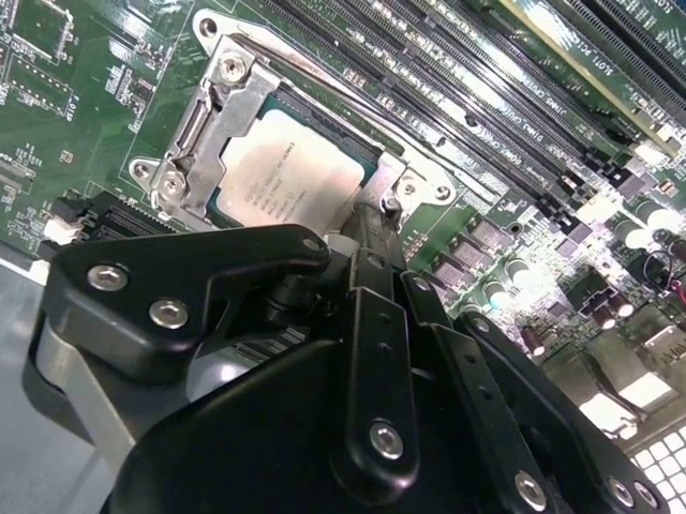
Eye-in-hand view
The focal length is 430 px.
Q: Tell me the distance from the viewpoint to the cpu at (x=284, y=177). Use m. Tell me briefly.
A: 0.147 meters.
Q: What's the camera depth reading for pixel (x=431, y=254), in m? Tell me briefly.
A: 0.169 meters or so.
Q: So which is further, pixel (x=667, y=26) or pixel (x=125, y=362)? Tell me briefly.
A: Pixel (x=667, y=26).
